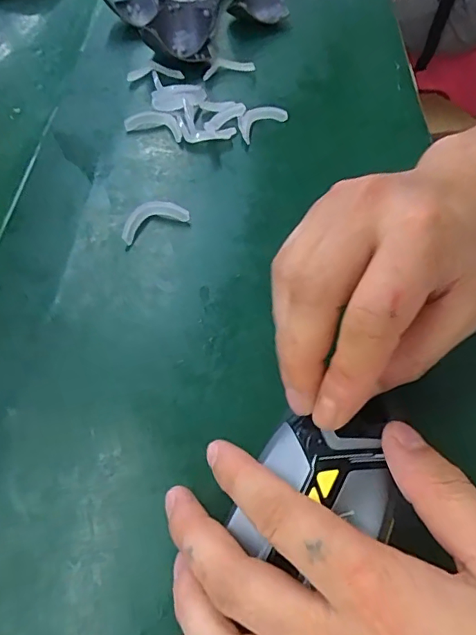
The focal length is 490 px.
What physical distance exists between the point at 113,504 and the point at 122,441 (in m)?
0.030

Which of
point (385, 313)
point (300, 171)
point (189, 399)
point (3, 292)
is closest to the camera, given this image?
point (385, 313)

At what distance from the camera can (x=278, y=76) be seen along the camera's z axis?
42.8cm

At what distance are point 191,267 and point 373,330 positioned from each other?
153 millimetres

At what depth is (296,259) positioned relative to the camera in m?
0.219

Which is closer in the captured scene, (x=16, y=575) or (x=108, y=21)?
(x=16, y=575)

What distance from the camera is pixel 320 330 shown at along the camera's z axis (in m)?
0.200

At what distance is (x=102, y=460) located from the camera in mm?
241

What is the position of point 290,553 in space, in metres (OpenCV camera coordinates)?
(0.019, 0.086, 0.177)

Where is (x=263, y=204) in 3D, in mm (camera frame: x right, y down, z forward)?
(18, -79, 341)

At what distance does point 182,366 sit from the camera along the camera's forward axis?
27.2 cm

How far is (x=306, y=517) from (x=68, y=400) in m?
0.143

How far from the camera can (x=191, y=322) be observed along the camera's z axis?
288mm

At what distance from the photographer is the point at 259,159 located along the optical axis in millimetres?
367

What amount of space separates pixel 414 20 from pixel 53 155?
0.716 metres

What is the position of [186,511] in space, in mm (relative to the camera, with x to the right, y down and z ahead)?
(-22, 83, 209)

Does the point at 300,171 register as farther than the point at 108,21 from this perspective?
No

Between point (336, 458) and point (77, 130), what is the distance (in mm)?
315

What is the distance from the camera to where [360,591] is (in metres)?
0.160

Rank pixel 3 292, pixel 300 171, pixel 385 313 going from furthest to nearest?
pixel 300 171 > pixel 3 292 > pixel 385 313

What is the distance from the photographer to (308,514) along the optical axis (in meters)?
0.181

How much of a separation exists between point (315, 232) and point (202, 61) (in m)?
0.274

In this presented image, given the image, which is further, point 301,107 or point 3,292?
point 301,107
